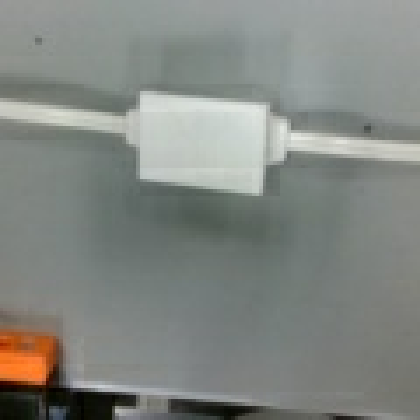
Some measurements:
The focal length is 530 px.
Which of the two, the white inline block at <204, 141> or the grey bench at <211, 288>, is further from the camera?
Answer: grey bench
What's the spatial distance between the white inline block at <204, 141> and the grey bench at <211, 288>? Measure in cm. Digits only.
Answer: 7.4
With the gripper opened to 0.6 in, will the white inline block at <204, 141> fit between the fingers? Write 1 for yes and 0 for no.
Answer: 0
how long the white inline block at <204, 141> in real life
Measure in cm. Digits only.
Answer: 4.3
